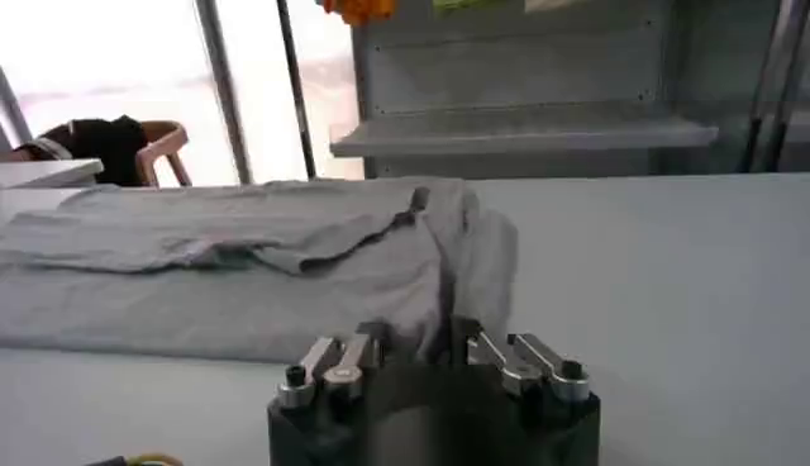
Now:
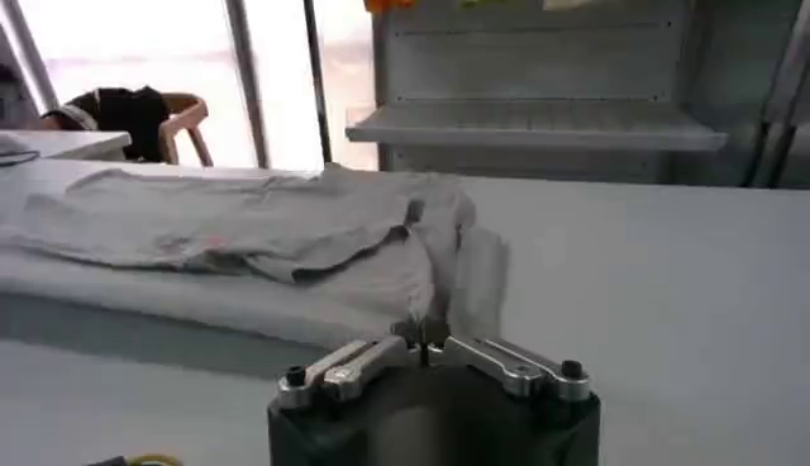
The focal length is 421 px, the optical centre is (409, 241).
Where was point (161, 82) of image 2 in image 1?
[138, 111]
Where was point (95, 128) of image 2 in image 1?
[68, 158]
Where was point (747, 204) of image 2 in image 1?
[762, 190]
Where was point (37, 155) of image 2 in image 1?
[1, 185]
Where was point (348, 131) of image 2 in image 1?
[332, 146]
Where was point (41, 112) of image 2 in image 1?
[13, 146]
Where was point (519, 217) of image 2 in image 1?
[521, 217]
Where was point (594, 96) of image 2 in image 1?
[578, 100]
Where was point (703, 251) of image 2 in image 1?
[728, 240]
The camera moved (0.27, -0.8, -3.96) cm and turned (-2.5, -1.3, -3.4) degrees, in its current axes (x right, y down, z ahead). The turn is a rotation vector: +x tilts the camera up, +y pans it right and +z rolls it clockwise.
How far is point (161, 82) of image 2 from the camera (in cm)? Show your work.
Match in image 1: (138, 111)
Lens distortion: small
Without the rotation = (138, 111) rotated by (2.5, 1.3, 3.4) degrees = (156, 77)
Disparity in x = 156 − 161 = -5 px, too small to triangulate
Depth by eye ≈ 195.6 cm
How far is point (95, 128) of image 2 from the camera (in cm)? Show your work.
Match in image 1: (68, 158)
Lens distortion: small
Without the rotation = (68, 158) rotated by (2.5, 1.3, 3.4) degrees = (86, 121)
Disparity in x = 86 − 95 = -9 px, too small to triangulate
Depth by eye ≈ 162.2 cm
